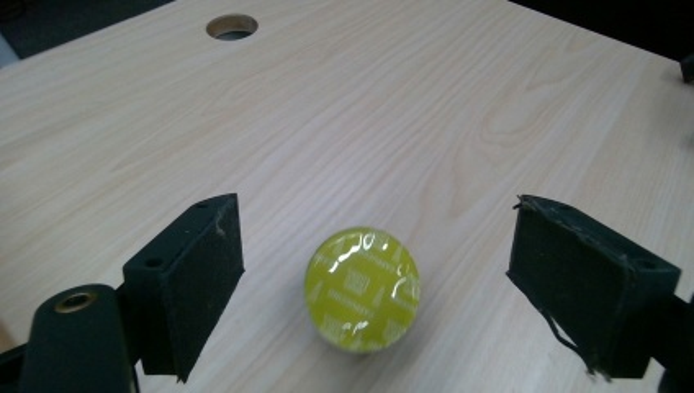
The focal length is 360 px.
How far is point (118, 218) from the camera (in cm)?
21.3
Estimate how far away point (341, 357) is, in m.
0.172
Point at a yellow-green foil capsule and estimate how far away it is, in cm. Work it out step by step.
Position in the image: (364, 289)
Edge pixels: (351, 228), (372, 351)
Apparent size = sqrt((372 - 351)^2 + (351 - 228)^2) = 125 px
Real size ≈ 5.2 cm
Depth = focal length * real size / apparent size = 360 * 5.2 / 125 = 15.0 cm
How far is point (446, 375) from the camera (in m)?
0.169
